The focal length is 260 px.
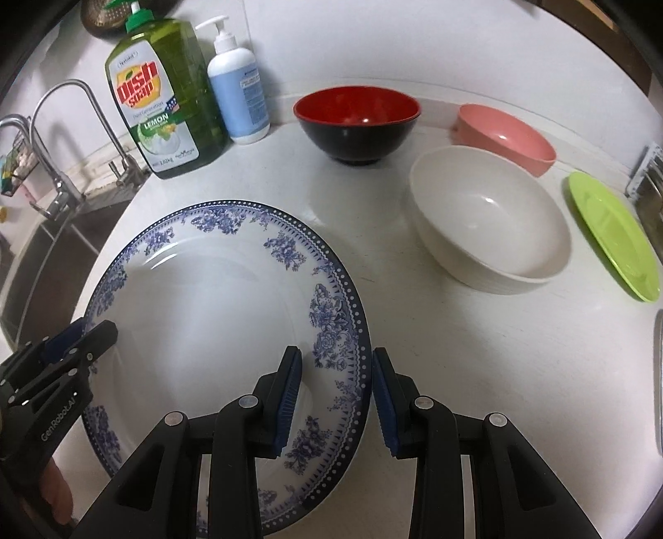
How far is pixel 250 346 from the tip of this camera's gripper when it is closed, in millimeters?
52

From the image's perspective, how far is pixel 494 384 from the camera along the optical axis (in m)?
0.131

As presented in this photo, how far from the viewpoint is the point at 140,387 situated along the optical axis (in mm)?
126

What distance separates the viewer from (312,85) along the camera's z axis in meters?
0.267

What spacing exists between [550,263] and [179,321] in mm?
263

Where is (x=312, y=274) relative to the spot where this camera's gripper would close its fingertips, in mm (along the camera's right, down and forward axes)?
(-13, -43, 10)

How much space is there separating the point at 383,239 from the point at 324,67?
0.850ft

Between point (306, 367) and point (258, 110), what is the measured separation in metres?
0.301

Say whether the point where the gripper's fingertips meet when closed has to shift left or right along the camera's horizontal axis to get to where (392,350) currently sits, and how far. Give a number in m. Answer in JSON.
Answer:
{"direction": "right", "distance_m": 0.034}

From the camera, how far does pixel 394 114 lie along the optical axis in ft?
0.737

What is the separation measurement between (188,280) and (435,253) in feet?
0.553

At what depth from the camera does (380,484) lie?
10.9 cm

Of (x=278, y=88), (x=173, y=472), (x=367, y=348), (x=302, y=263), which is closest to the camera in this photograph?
(x=173, y=472)

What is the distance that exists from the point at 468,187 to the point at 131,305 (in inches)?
11.28

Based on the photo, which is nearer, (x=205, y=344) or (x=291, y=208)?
(x=205, y=344)

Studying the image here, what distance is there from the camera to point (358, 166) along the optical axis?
24.2 cm

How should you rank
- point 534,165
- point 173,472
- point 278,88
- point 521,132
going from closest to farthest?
1. point 173,472
2. point 534,165
3. point 521,132
4. point 278,88

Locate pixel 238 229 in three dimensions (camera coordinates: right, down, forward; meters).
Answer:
(-0.064, -0.037, 0.160)

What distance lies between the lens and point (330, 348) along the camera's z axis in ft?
0.399

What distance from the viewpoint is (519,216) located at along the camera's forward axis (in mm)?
170

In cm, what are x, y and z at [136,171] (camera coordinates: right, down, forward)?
(-31.9, -18.3, 28.8)

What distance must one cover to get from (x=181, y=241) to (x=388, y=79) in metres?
0.313

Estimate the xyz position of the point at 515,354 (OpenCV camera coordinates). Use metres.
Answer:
(0.123, 0.047, 0.138)

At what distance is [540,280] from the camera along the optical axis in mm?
108

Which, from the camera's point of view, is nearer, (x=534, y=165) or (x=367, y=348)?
(x=367, y=348)

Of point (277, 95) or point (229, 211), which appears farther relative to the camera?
point (277, 95)

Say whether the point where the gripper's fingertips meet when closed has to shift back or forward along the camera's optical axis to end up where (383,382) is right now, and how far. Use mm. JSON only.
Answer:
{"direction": "back", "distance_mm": 41}
